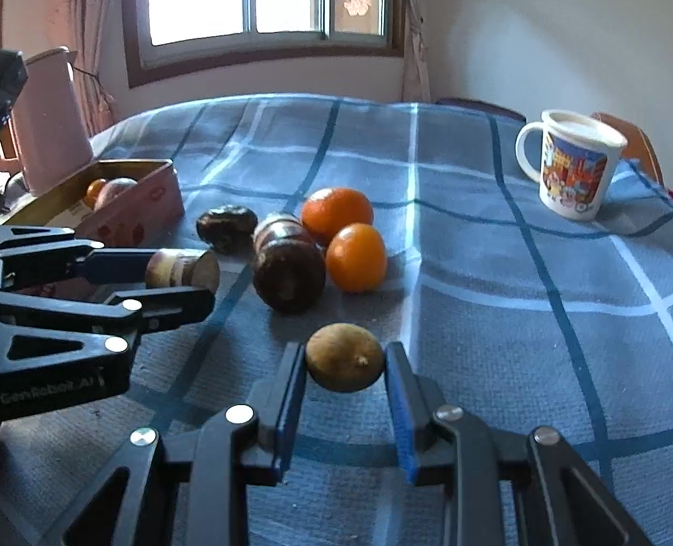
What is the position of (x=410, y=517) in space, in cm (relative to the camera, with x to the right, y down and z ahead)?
(2.6, 8.8, 9.2)

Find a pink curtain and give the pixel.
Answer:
(100,10)

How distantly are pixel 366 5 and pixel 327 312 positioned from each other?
239.4 centimetres

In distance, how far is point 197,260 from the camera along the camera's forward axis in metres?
0.151

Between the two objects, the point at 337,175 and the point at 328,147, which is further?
the point at 328,147

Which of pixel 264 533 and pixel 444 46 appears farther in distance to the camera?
pixel 444 46

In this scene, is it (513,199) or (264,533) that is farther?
(513,199)

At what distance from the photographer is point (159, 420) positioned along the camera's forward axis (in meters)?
0.123

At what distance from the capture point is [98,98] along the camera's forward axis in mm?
759

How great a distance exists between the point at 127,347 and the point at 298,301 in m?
0.097

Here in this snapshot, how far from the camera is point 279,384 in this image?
3.61 inches

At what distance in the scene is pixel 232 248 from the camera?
0.226 metres

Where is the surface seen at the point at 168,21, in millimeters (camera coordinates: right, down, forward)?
(-708, -1043, 921)

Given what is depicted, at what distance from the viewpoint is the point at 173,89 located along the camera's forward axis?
1.047 meters

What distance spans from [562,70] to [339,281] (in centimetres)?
245.5

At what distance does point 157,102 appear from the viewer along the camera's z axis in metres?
1.021

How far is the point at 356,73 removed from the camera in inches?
69.42

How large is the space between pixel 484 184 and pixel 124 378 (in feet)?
1.160
